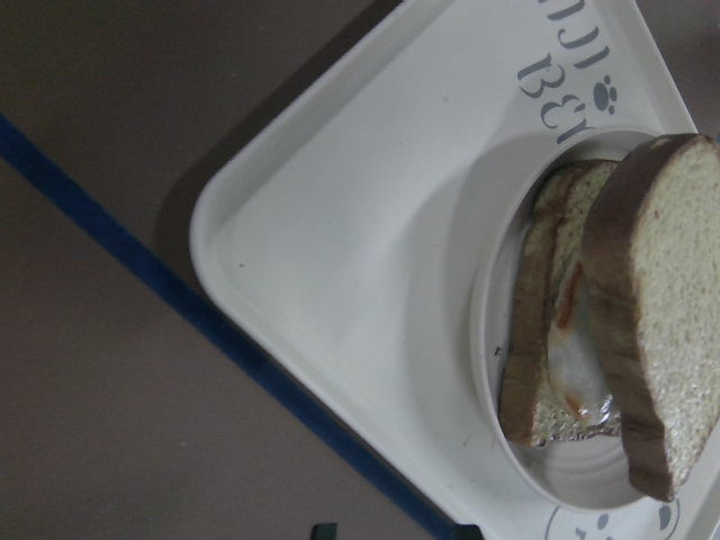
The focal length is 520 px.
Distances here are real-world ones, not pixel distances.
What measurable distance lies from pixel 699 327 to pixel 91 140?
25.7cm

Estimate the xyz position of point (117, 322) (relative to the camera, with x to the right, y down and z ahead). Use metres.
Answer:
(-0.085, 0.017, 0.183)

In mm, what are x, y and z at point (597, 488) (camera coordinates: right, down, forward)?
(134, 122, 295)

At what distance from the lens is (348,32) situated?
21.5cm

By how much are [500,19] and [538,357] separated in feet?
0.53

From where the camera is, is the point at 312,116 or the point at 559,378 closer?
the point at 312,116

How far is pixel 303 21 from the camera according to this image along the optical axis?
20.6 cm

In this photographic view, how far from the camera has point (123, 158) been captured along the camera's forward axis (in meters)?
0.18

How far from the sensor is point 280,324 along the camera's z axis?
20.8 cm

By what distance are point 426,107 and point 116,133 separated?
129 mm

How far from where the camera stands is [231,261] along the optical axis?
0.20m

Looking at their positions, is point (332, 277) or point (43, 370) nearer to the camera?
point (43, 370)

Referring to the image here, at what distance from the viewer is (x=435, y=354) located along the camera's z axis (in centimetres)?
24.5

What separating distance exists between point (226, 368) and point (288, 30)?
13.3cm

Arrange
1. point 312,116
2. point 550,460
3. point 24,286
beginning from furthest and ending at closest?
1. point 550,460
2. point 312,116
3. point 24,286

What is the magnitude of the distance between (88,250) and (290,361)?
0.267 feet

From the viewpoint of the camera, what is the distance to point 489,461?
0.27m

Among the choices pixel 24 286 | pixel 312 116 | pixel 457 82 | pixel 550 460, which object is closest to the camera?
pixel 24 286

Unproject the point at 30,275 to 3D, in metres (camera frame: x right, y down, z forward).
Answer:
(-0.107, 0.001, 0.170)

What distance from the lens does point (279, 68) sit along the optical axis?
20.3 centimetres

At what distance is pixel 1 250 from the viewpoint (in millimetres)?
166

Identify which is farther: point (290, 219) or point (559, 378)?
point (559, 378)
